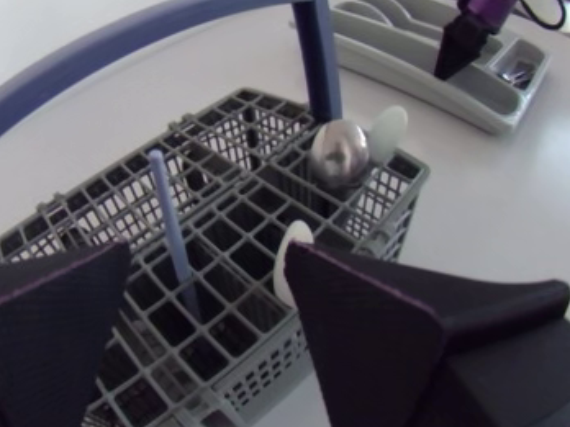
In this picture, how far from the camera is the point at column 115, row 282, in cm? about 8.7 cm
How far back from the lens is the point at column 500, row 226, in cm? about 30.1 cm
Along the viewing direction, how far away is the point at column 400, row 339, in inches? about 2.3 in
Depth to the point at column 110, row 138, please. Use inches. about 17.0 in
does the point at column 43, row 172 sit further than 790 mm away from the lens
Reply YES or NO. NO
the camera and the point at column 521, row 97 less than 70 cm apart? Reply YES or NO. YES
